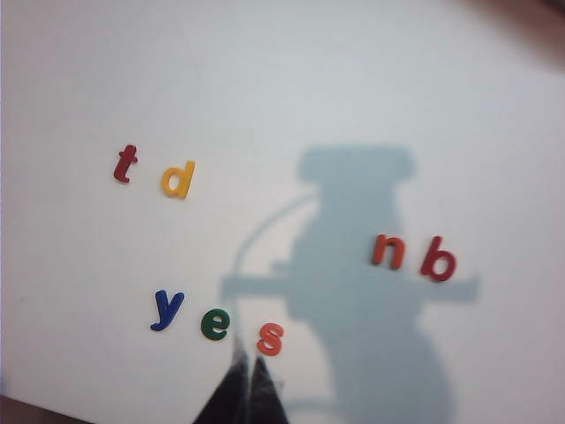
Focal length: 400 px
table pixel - (371, 79)
